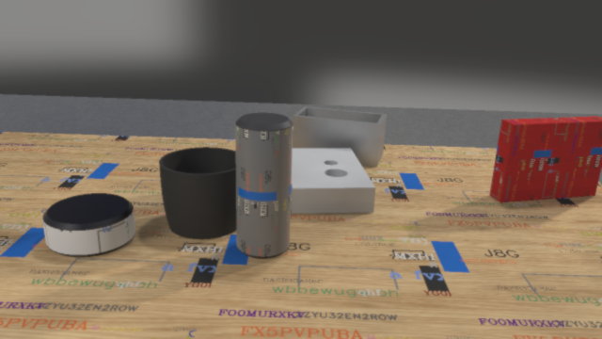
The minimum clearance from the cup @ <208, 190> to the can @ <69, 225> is 3 cm.
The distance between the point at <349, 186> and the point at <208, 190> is 17 cm.
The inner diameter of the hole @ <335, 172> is 3 cm.
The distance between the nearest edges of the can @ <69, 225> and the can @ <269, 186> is 11 cm.
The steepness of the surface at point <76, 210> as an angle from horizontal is 0°.
